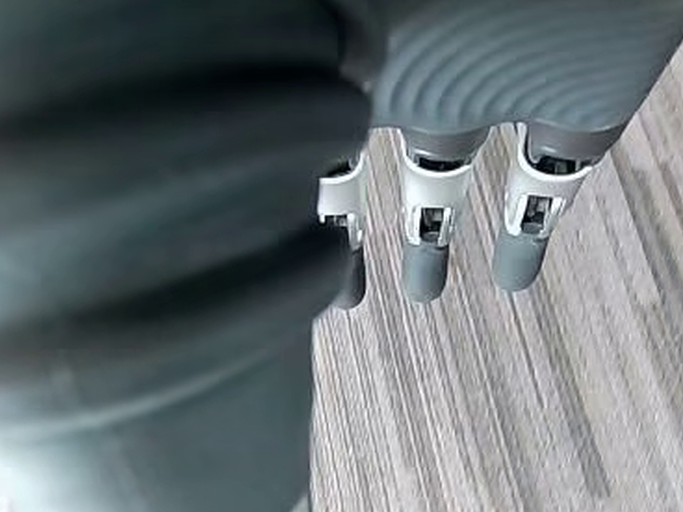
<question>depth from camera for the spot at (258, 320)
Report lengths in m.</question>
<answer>approximately 0.064 meters</answer>
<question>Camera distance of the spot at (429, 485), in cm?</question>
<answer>approximately 55.2 centimeters</answer>
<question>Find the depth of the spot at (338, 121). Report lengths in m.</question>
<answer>approximately 0.066 meters</answer>
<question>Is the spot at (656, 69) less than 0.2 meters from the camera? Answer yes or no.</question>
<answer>yes</answer>
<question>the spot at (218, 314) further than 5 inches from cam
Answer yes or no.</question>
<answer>no</answer>
